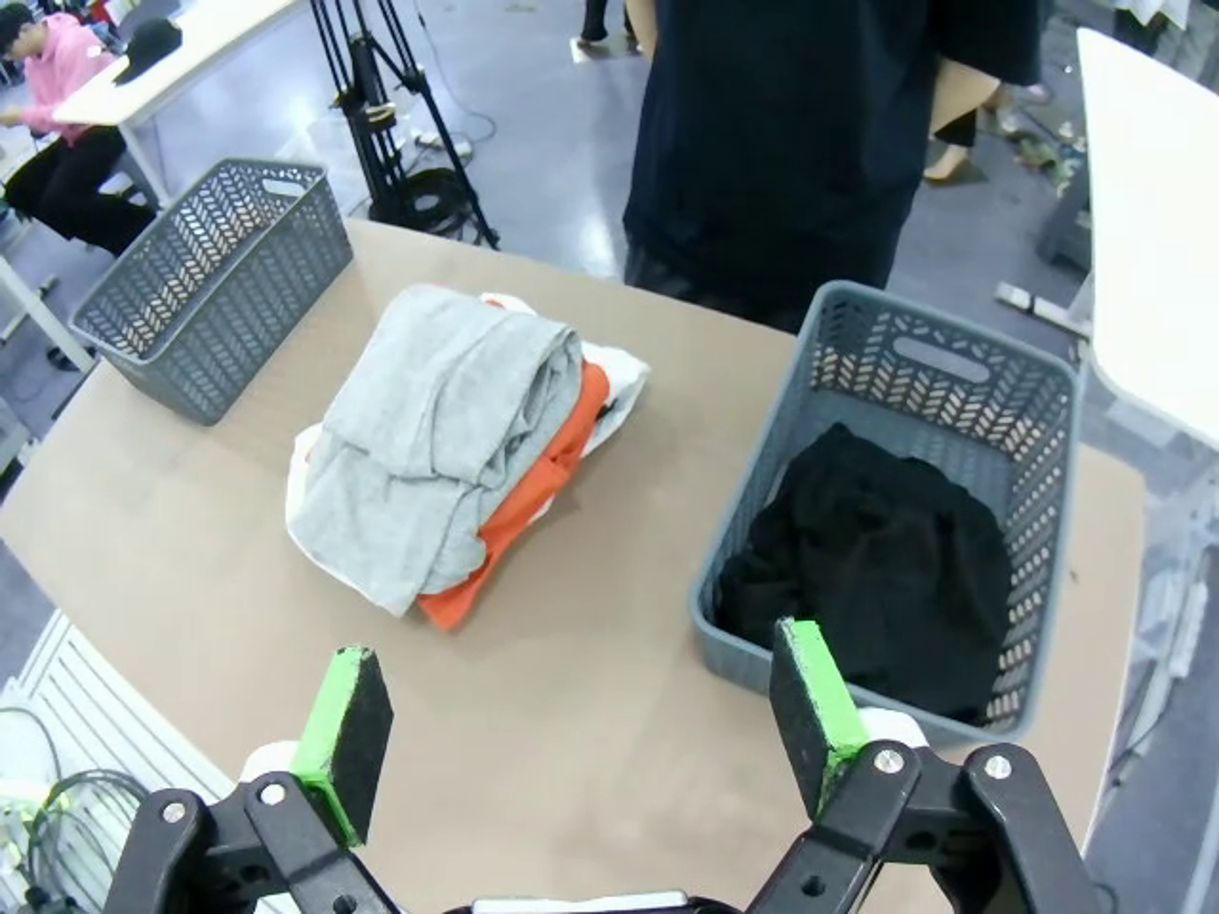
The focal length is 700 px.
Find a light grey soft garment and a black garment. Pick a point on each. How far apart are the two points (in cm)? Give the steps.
Light grey soft garment: pixel (459, 391), depth ≈ 49.1 cm
Black garment: pixel (869, 547), depth ≈ 46.3 cm
Difference in the image plane ≈ 31.0 cm
Depth difference = 49.1 - 46.3 = 2.8 cm
Straight-line distance = √(difference in the image plane² + depth difference²) = √(31.0² + 2.8²) = 31.1 cm
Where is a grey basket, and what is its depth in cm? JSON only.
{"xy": [242, 261], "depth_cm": 61.1}
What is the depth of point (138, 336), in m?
0.714
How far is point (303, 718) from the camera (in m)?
0.503
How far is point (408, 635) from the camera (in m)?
0.534
